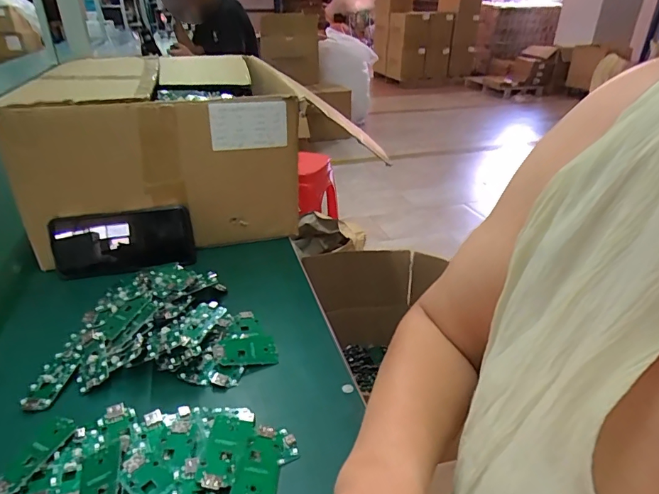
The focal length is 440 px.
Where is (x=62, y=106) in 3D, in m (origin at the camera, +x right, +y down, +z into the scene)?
(-0.303, -0.159, 0.497)

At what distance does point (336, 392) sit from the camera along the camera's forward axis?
0.412 meters

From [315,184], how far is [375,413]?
5.127ft

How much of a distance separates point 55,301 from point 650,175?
626mm

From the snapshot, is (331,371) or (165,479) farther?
(331,371)

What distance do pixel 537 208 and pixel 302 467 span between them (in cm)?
25.8

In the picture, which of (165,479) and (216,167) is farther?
(216,167)

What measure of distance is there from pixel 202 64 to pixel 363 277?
61.0 cm

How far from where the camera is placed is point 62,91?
728 mm

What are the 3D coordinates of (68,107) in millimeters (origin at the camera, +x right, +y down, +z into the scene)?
(-296, -158, 497)

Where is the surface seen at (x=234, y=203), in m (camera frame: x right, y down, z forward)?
(-0.135, -0.062, 0.623)

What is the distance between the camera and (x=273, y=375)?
1.409ft

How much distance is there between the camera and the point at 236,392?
409 mm

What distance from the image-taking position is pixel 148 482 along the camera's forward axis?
32.0cm

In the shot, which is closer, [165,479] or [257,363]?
[165,479]

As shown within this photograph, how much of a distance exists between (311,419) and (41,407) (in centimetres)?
24.1

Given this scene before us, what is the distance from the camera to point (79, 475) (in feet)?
1.083

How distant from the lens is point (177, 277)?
493 millimetres

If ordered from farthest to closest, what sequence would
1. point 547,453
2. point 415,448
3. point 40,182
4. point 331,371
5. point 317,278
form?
point 317,278
point 40,182
point 331,371
point 415,448
point 547,453

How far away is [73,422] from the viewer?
0.362 meters

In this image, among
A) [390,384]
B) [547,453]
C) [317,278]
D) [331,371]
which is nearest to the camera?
[547,453]

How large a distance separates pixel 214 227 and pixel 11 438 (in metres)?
0.341

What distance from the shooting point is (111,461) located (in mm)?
331
